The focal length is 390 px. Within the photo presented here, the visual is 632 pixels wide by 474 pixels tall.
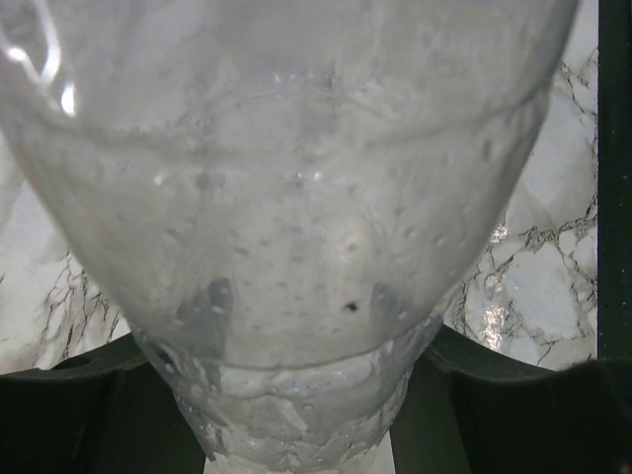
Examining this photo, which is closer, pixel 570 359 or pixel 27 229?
pixel 570 359

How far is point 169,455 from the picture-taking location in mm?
86

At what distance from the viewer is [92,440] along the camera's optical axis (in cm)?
6.0

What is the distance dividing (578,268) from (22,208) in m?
0.392

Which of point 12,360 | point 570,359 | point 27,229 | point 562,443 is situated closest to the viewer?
point 562,443

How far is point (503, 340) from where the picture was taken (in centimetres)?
21.5

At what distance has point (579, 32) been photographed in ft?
1.053

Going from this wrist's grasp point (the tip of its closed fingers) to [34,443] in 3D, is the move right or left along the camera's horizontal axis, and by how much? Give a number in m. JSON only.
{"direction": "left", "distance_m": 0.031}

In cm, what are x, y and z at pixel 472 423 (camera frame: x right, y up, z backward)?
(2.3, -2.7, -5.6)

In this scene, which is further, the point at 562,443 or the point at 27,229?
the point at 27,229

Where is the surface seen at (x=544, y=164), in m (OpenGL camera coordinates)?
(0.156, 0.053, -0.265)

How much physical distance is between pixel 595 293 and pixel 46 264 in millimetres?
356

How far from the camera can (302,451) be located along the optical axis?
2.32 inches

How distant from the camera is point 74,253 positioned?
27.2cm

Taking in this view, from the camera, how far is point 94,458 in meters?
0.062

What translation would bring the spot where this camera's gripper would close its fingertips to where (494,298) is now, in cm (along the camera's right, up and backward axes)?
(11.0, -1.5, -7.7)

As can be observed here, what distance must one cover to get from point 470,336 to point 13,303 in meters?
0.295

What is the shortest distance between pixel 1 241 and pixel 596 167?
42.8 centimetres

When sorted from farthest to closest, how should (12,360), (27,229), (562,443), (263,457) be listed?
1. (27,229)
2. (12,360)
3. (263,457)
4. (562,443)

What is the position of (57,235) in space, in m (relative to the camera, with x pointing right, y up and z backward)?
(-0.191, 0.005, -0.280)

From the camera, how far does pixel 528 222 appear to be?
0.246 m

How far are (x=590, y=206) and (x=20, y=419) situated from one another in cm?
29.5

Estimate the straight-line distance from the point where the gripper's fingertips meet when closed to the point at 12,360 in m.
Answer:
0.214

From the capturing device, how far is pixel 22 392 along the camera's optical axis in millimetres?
45

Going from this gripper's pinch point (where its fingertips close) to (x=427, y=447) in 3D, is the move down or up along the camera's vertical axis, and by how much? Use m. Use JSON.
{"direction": "down", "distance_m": 0.023}

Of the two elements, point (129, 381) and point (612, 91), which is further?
point (612, 91)
